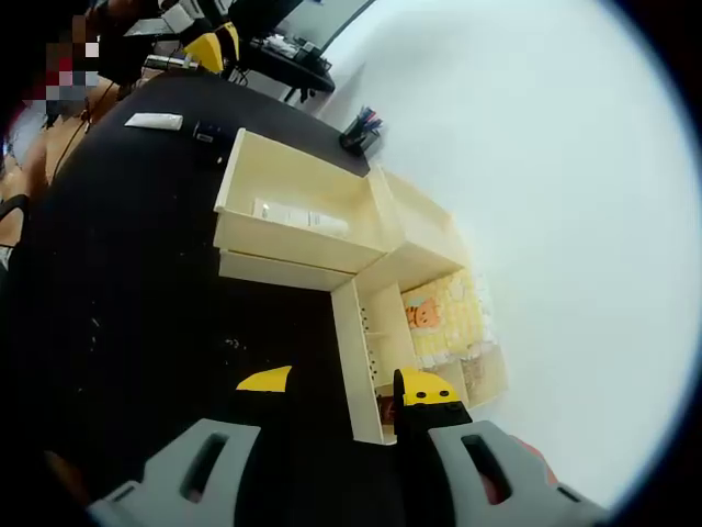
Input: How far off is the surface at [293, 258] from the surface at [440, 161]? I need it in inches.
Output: I get 16.5 inches.
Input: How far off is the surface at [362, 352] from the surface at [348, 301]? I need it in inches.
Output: I get 2.8 inches.
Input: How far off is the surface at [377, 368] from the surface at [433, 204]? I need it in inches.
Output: I get 11.4 inches.
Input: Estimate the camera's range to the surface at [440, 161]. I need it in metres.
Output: Maybe 0.468 metres.
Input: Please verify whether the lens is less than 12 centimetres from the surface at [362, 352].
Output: nope
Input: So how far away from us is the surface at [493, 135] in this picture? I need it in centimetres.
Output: Approximately 36.1 centimetres.
